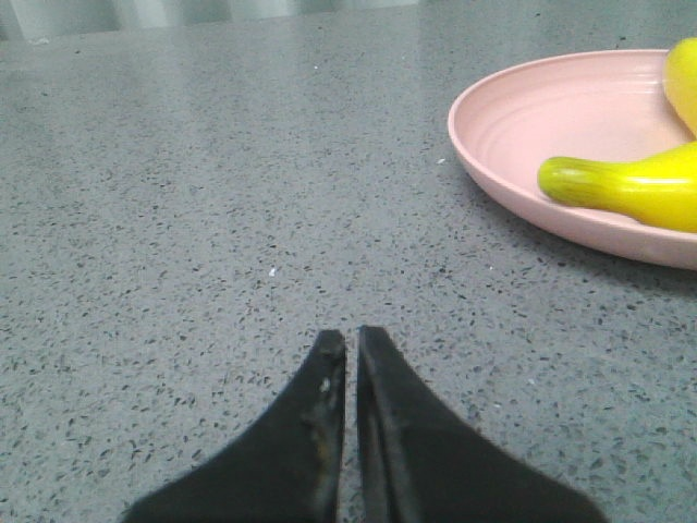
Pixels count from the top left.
Determine whether the pink plate at (545, 120) or the banana at (620, 184) is closer to the camera. Reply in plain English.
Answer: In the depth comparison of the pink plate at (545, 120) and the banana at (620, 184), the closer one is the banana.
The spot at (20, 440) further away than the spot at (2, 182)? (Y/N)
Answer: N.
Figure out whether the spot at (184, 143) or the spot at (586, 281) is nearer the camera. Reply in plain English.
Answer: The spot at (586, 281) and the spot at (184, 143) differ in depth, and the closer of them is the spot at (586, 281).
How far is it from the pink plate at (545, 120) over to the banana at (620, 184)? A rough figure will do. Reply in plain English.
Answer: Measured point to point, the pink plate at (545, 120) and the banana at (620, 184) are 0.14 m apart.
So how far away from us is the spot at (526, 299) in this picture? A rough figure will do. Reply in plain English.
Answer: The distance between the lens and the spot at (526, 299) is 0.20 m.
How far away does the spot at (290, 242) sit from the point where this was shot? A rough figure will do. Reply in plain English.
Answer: The camera sees the spot at (290, 242) at a depth of 0.24 m.
Range to the spot at (180, 202)? A rough figure will do. Reply in plain English.
Answer: Looking through the camera, the spot at (180, 202) is about 0.28 m away.
